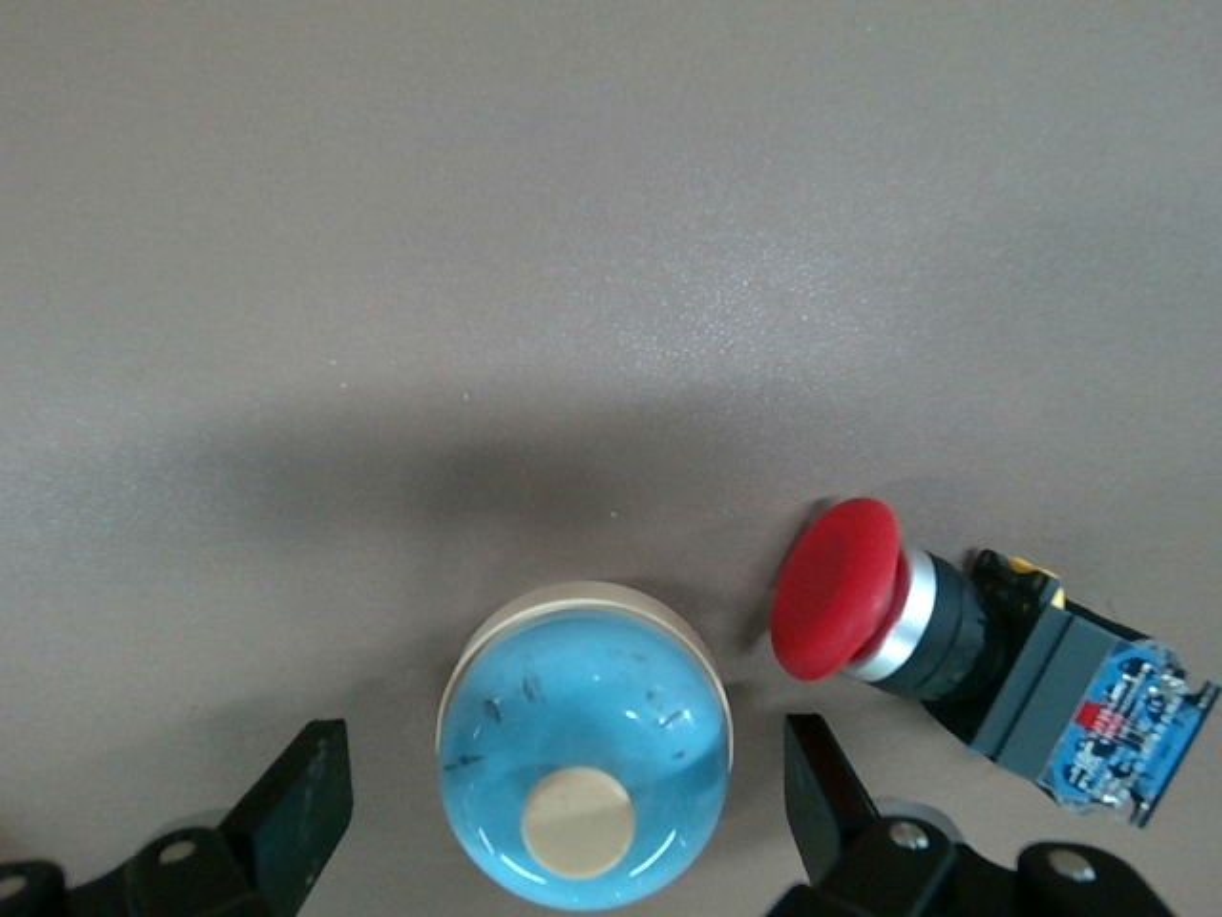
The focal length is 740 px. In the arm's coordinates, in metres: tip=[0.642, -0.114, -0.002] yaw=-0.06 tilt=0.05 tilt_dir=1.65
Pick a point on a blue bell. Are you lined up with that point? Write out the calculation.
Blue bell: at (587, 751)
Where the gripper would land: (566, 730)
Error right in the picture ~ 0.006 m
Error up in the picture ~ 0.010 m (as if seen from straight overhead; perspective puts the point's pixel below the landing spot)
Picture right, in the arm's axes = (cos(yaw), sin(yaw)) = (cos(-0.06), sin(-0.06)) = (0.998, -0.060)
Picture up, in the arm's axes = (-sin(yaw), cos(yaw)) = (0.060, 0.998)
Move = error right * picture right + error up * picture up = 0.006 * (0.998, -0.060) + 0.010 * (0.060, 0.998) = (0.007, 0.010) m
New position = tip + move = (0.642, -0.114) + (0.007, 0.010) = (0.649, -0.104) m
Length of the move = sqrt(0.007**2 + 0.010**2) = 0.012 m
Lined up (within 0.02 m)? 0.012 < 0.02, so yes
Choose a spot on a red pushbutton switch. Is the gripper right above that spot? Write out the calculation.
Red pushbutton switch: at (955, 640)
Where the gripper would land: (566, 730)
Error right in the picture ~ 0.075 m
Error up in the picture ~ 0.028 m
Picture right, in the arm's axes = (cos(yaw), sin(yaw)) = (cos(-0.06), sin(-0.06)) = (0.998, -0.060)
Picture up, in the arm's axes = (-sin(yaw), cos(yaw)) = (0.060, 0.998)
Move = error right * picture right + error up * picture up = 0.075 * (0.998, -0.060) + 0.028 * (0.060, 0.998) = (0.077, 0.023) m
New position = tip + move = (0.642, -0.114) + (0.077, 0.023) = (0.719, -0.091) m
Length of the move = sqrt(0.077**2 + 0.023**2) = 0.080 m
Lined up (within 0.02 m)? 0.080 >= 0.02, so no
